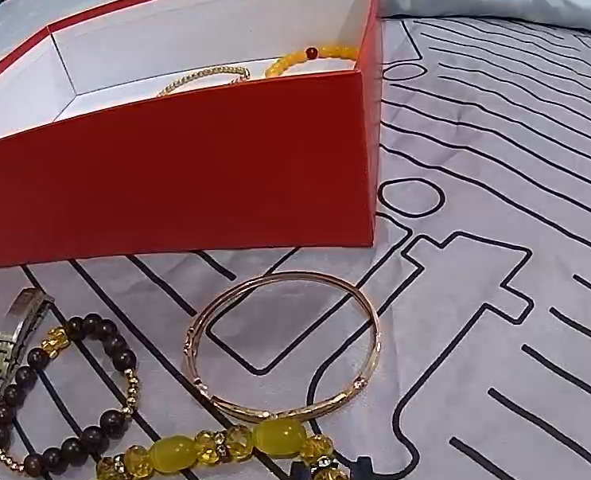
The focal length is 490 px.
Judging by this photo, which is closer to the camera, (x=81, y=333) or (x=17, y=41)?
(x=81, y=333)

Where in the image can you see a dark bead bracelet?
(75, 396)

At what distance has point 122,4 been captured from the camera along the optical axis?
0.293 metres

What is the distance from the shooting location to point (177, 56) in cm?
31.7

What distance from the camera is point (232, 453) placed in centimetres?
12.6

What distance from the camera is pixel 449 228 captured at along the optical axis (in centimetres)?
17.4

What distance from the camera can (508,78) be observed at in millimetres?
253

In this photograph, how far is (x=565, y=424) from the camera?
0.375ft

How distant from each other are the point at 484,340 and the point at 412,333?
0.87 inches

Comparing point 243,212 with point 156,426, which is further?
point 243,212

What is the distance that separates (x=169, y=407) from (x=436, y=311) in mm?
88

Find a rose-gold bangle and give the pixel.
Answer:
[284,353]

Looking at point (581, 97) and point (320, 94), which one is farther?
point (581, 97)

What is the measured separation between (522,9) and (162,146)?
299mm

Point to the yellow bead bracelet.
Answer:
(187, 459)

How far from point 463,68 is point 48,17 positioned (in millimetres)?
432

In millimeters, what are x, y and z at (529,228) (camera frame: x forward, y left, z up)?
(169, -85, 7)

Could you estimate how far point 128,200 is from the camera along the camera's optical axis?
17.0cm

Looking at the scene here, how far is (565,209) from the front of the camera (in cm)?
17.3

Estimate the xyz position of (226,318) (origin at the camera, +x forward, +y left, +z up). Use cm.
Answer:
(16.1, 2.3, -2.5)
